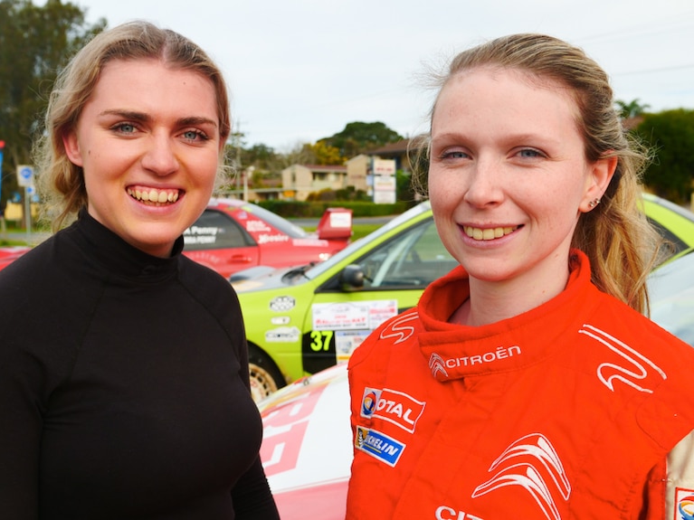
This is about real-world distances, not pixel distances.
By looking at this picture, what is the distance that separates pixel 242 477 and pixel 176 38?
1187 millimetres

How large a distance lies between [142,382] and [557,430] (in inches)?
34.7

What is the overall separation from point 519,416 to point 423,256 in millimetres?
3445

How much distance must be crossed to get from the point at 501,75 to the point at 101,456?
115cm

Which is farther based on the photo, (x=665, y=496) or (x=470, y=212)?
(x=470, y=212)

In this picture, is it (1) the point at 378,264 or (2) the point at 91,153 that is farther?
(1) the point at 378,264

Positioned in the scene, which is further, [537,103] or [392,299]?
[392,299]

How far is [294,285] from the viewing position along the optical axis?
467cm

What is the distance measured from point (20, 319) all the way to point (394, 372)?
0.83m

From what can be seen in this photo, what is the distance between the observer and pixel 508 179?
4.28 ft

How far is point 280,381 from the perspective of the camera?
4606 mm

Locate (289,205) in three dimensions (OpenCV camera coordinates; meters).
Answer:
(-4.16, -3.95, 46.16)

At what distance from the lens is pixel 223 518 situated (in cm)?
155

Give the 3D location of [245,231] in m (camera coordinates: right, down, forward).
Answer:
(-1.06, -0.29, 6.64)

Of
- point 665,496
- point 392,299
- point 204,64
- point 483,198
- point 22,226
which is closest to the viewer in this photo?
point 665,496

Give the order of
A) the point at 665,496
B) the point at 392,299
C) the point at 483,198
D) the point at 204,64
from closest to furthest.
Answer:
the point at 665,496
the point at 483,198
the point at 204,64
the point at 392,299

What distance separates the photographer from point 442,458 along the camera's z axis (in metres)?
1.27

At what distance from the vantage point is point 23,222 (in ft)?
143

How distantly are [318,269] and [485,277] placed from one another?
11.5 ft

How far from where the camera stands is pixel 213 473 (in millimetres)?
1485

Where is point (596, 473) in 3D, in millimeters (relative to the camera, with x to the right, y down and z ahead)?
(429, 367, 1104)

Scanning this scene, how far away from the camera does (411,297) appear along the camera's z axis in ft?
14.7

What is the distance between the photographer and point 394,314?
4.42m
